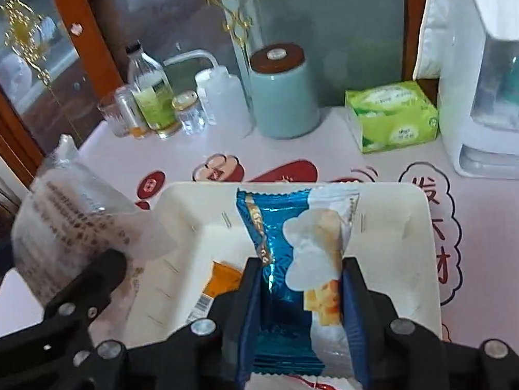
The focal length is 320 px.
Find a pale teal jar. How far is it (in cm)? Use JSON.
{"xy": [282, 91], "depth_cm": 46.5}
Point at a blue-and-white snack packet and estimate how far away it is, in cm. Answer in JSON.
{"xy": [300, 242], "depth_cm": 11.1}
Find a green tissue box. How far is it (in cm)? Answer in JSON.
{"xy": [391, 115], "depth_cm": 44.8}
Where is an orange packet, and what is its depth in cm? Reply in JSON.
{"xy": [223, 278], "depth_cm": 36.1}
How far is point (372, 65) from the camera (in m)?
0.547
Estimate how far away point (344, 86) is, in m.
0.591
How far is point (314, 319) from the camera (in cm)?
10.2
